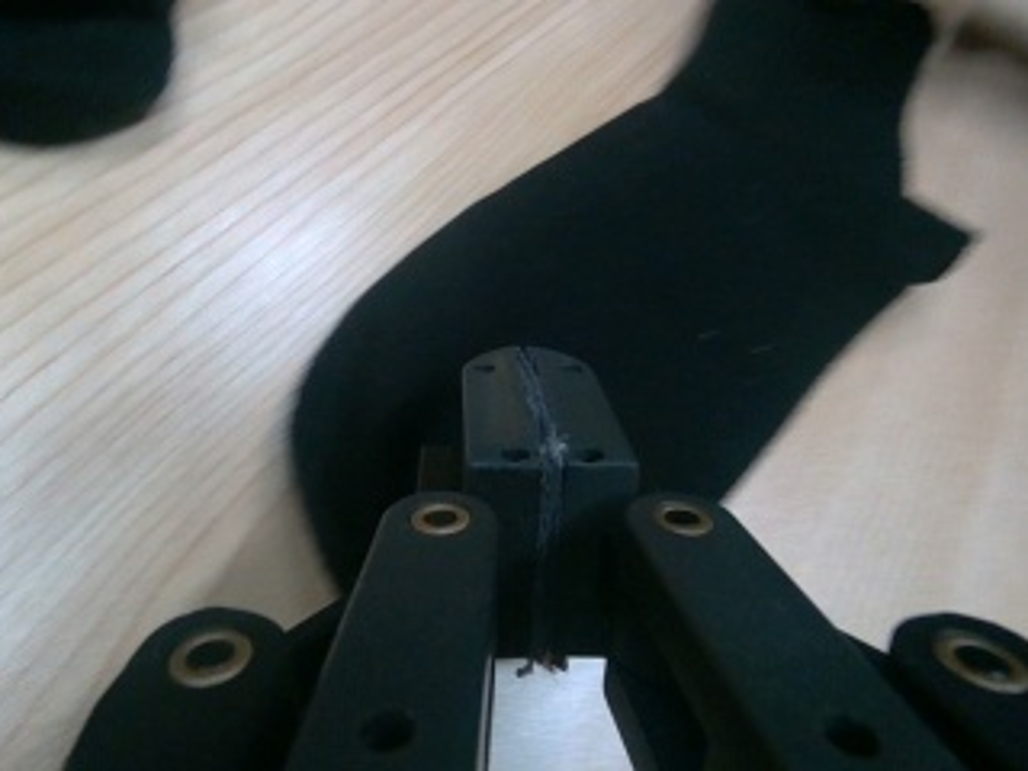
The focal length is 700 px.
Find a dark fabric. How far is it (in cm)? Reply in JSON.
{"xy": [689, 255], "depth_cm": 16.5}
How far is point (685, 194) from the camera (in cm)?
17.4
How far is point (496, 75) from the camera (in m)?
0.184
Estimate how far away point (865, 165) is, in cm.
19.8
